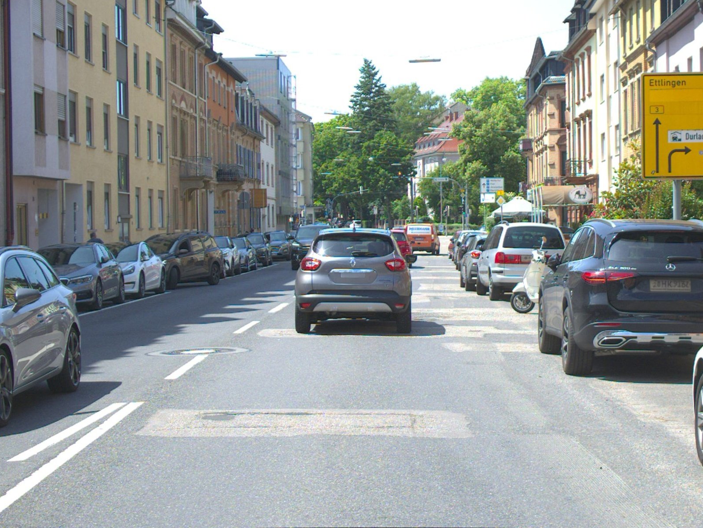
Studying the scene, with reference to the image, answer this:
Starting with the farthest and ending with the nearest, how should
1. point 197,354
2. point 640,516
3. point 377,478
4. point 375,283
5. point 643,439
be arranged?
point 375,283 → point 197,354 → point 643,439 → point 377,478 → point 640,516

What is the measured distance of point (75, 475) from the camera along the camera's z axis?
9.74 metres

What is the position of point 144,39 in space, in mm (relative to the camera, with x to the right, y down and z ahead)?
(-7943, -8553, 58009)

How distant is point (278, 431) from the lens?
1175 cm

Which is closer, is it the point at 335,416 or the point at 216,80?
the point at 335,416

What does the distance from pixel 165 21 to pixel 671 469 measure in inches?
2169

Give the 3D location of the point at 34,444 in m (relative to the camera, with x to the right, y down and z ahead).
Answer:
(-2.42, 1.36, 11.50)

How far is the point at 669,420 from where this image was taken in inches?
486

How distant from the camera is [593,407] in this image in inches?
521

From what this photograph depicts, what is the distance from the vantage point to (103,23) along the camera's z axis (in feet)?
166

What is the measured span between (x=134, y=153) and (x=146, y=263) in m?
19.2

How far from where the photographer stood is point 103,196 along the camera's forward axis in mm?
50757

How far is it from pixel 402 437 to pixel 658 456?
2.00 metres

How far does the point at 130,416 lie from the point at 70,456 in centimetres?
217

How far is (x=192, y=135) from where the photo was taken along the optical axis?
2728 inches

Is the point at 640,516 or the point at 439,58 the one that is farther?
the point at 439,58

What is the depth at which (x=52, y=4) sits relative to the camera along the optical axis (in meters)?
41.6

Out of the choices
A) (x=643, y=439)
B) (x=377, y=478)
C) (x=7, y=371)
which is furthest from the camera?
(x=7, y=371)

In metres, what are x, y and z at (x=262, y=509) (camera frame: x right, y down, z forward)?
(-0.50, 1.38, 8.52)

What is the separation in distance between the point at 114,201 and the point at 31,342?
39.8 m

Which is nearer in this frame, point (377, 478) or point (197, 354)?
point (377, 478)

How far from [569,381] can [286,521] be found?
7.86m

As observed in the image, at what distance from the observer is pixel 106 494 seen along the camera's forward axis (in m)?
9.14
